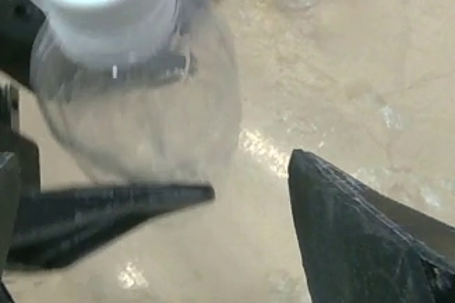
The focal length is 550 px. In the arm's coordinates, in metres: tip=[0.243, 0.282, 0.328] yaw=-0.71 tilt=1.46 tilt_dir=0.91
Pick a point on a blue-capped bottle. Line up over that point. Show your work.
Blue-capped bottle: at (134, 69)
Going straight down, the gripper lands at: (151, 163)
Offset right in the picture ≈ 0.011 m (as if seen from straight overhead; perspective puts the point's pixel left of the landing spot)
Offset up in the picture ≈ 0.008 m
Picture right, in the arm's axes = (cos(yaw), sin(yaw)) = (cos(-0.71), sin(-0.71)) = (0.758, -0.652)
Picture up, in the arm's axes = (-sin(yaw), cos(yaw)) = (0.652, 0.758)
Move = offset right * picture right + offset up * picture up = 0.011 * (0.758, -0.652) + 0.008 * (0.652, 0.758) = (0.014, -0.001) m
New position = tip + move = (0.243, 0.282) + (0.014, -0.001) = (0.257, 0.281) m
Length of the move = sqrt(0.014^2 + (-0.001)^2) = 0.014 m
Lined up before moving (within 0.02 m)? 0.014 < 0.02, so yes
